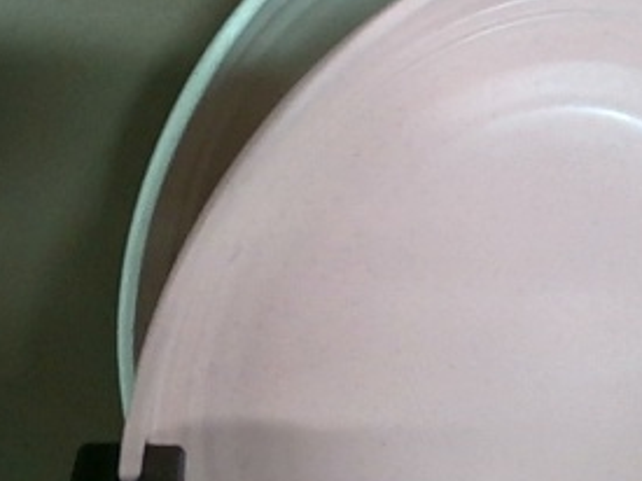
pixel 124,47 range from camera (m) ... 0.17
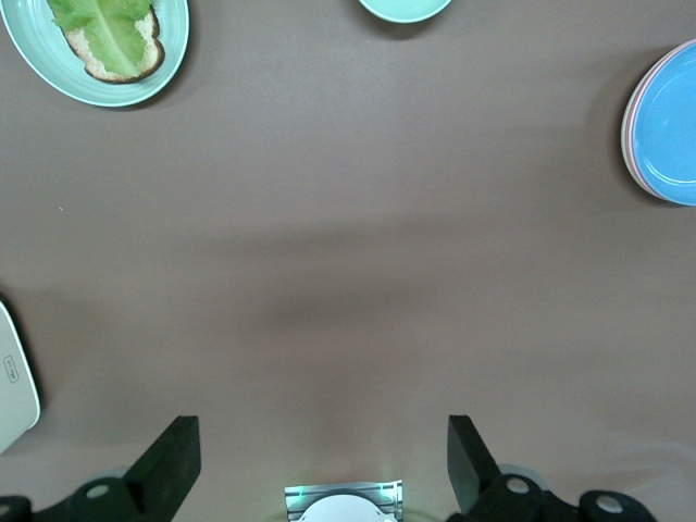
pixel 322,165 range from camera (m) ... 0.54
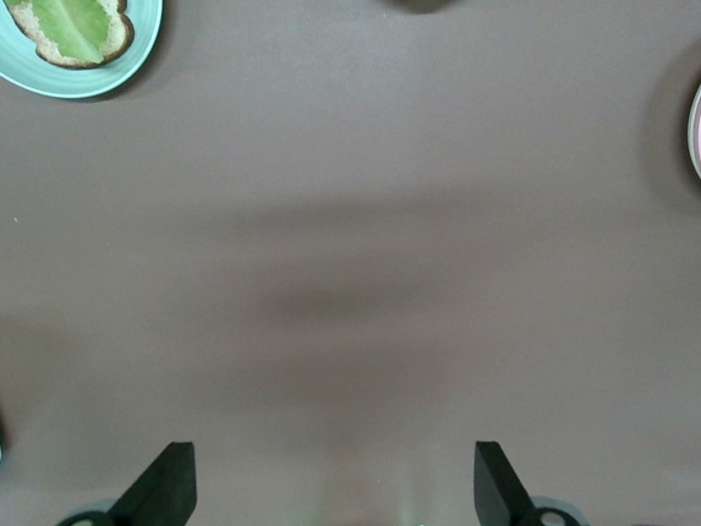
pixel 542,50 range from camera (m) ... 0.47
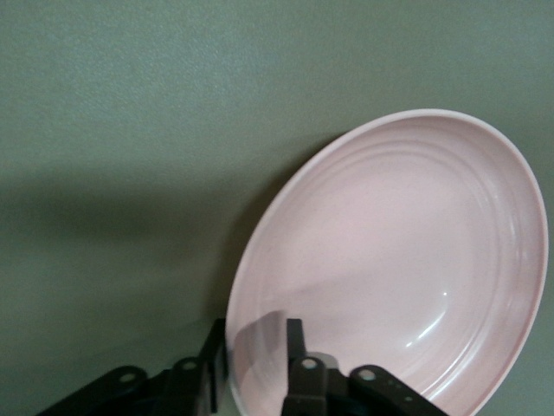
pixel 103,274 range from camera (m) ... 0.14
